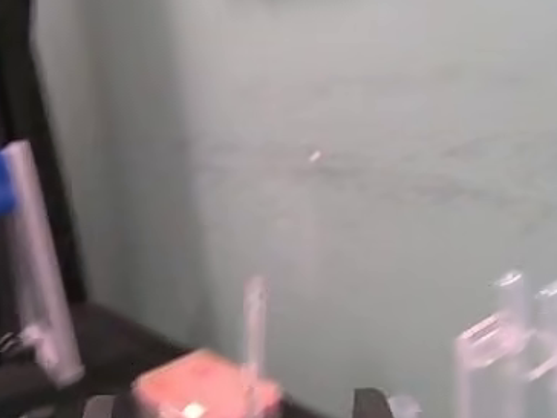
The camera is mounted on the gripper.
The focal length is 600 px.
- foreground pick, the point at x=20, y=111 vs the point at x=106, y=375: The point at x=106, y=375.
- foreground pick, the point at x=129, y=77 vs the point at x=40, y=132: The point at x=40, y=132.
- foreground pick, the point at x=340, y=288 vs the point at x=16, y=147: The point at x=16, y=147.
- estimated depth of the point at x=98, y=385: 66.8 cm.
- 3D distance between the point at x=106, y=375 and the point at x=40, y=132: 48.4 cm.
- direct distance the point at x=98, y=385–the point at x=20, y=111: 51.4 cm.
